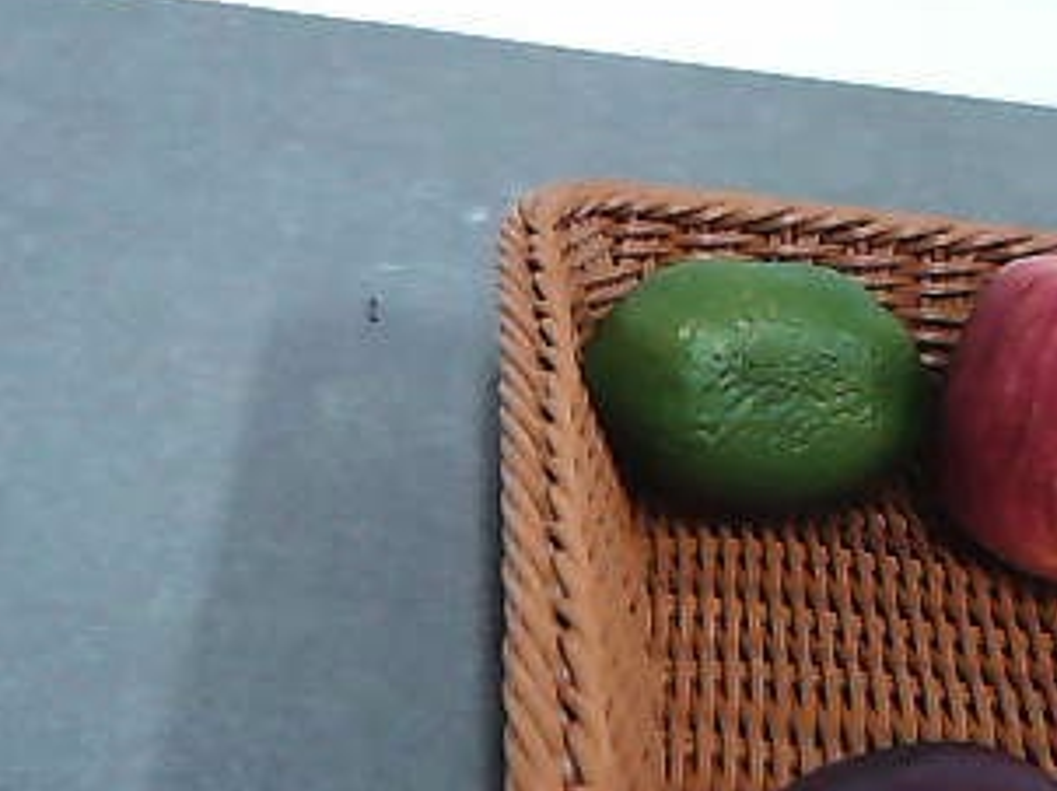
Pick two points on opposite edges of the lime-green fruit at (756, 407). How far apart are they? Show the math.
Actual span ≈ 5.5 cm
Endpoints: (756, 264), (756, 509)
Span in pixels = 509 - 264 = 245 px
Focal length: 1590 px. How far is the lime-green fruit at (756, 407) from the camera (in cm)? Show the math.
Distance = focal length * actual span / span in pixels = 1590 * 5.5 / 245 = 35.7 cm
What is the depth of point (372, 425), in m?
0.414
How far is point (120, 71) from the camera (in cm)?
61.7
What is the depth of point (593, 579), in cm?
26.0
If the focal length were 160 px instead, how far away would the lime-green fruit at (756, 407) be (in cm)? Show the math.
Distance = focal length * actual span / span in pixels = 160 * 5.5 / 245 = 3.6 cm
